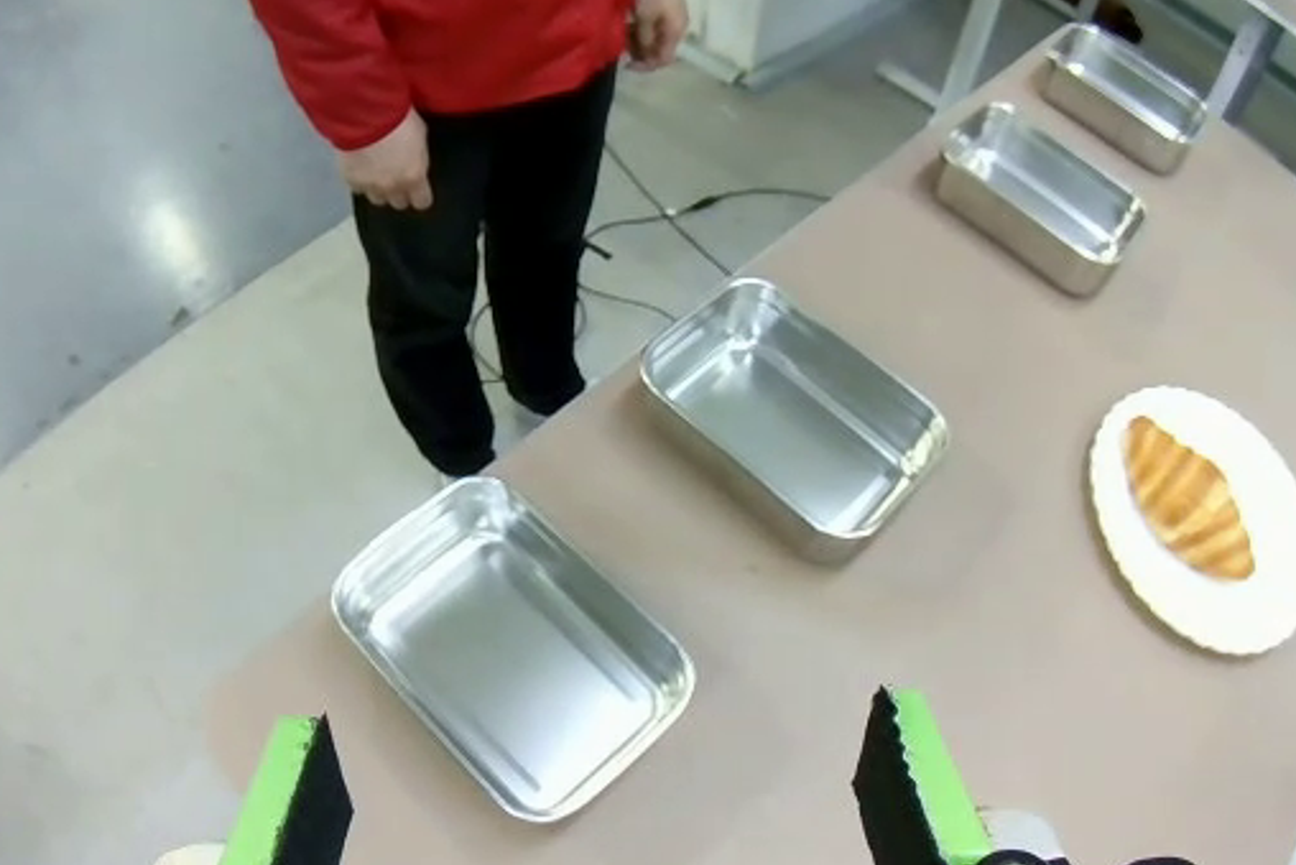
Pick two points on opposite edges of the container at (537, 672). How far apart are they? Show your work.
Actual span: about 12.9 cm
Edges: (427, 723), (591, 567)
Span in the image = sqrt((591 - 427)^2 + (723 - 567)^2) = 226 px
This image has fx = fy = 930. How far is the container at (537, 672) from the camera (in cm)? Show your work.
Distance = focal length * actual span / span in the image = 930 * 12.9 / 226 = 53.1 cm
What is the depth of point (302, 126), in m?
2.13
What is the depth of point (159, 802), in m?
1.35
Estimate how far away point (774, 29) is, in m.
2.02
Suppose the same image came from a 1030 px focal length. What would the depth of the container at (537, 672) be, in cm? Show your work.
Distance = focal length * actual span / span in the image = 1030 * 12.9 / 226 = 58.8 cm
